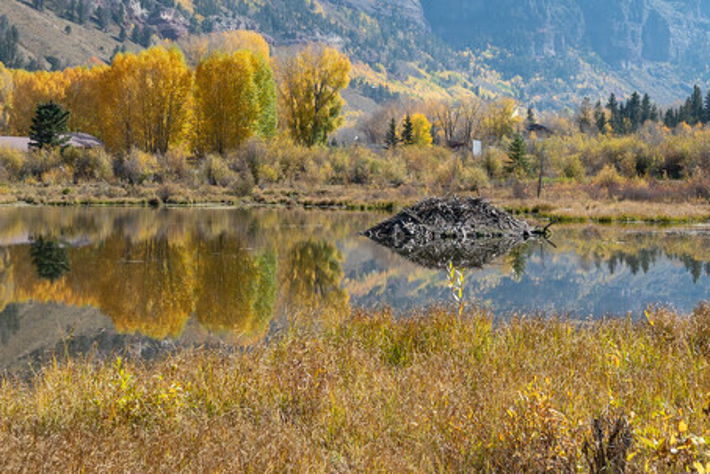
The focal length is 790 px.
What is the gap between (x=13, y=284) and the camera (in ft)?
57.3

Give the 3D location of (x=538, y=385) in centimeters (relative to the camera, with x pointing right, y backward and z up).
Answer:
(149, -625, -119)

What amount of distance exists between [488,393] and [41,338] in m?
7.99

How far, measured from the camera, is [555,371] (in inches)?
284

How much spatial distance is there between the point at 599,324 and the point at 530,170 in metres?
48.2

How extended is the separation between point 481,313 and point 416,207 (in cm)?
2227

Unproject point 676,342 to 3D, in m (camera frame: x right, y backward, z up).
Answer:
(3.56, -8.40, -1.17)

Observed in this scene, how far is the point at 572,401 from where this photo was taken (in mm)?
5813

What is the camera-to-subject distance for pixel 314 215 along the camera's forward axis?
4084 centimetres

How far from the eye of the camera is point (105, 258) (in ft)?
72.6

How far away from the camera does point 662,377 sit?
22.5 ft

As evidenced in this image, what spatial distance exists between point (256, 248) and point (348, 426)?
61.6 ft

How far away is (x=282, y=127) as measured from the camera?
7218cm

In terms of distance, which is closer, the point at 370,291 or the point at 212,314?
the point at 212,314

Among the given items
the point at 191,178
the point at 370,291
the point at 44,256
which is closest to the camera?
the point at 370,291

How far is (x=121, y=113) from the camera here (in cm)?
6719

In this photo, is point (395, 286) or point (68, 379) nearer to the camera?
point (68, 379)

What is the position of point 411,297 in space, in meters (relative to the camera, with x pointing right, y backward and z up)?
(1.18, -15.90, -1.20)

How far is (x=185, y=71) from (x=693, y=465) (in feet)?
217

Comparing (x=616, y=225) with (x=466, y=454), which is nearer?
(x=466, y=454)

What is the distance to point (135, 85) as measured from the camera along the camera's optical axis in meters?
66.1

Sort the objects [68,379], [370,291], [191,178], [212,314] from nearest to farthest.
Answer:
1. [68,379]
2. [212,314]
3. [370,291]
4. [191,178]

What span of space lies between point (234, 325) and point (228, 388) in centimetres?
577
